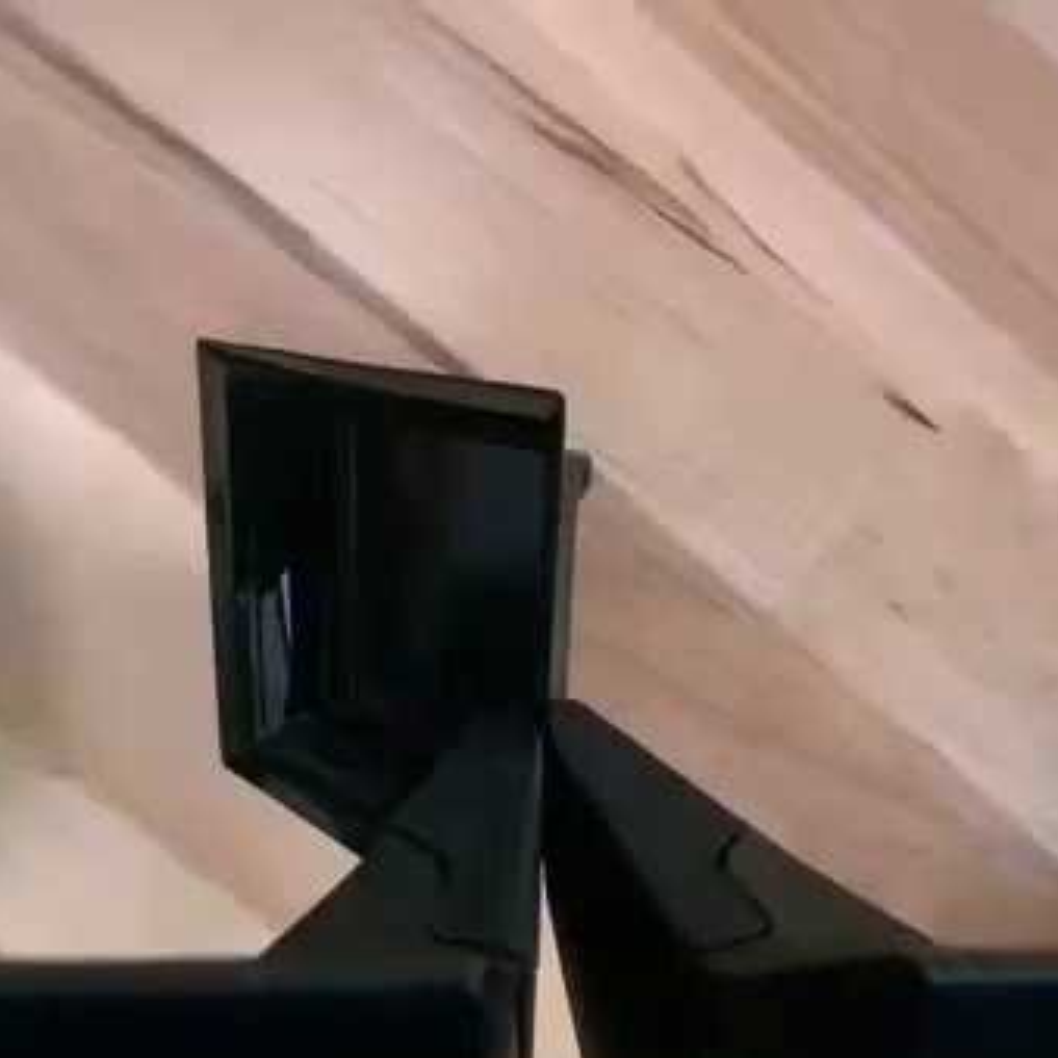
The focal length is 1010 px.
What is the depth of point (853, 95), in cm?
14.8
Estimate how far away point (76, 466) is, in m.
0.166
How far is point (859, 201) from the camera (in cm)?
15.1
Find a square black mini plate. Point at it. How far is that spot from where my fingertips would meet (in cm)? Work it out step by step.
Where the fingertips would meet: at (551, 735), depth ≈ 10.9 cm
Square black mini plate: at (369, 578), depth ≈ 12.7 cm
Ahead = object depth - fingertip depth = 12.7 - 10.9 = 1.8 cm
Right of the fingertips ≈ -2.1 cm
Down from the fingertips ≈ -1.7 cm
Straight-line distance = √(ahead² + right² + down²) = √(1.8² + (-2.1)² + (-1.7)²) = 3.2 cm
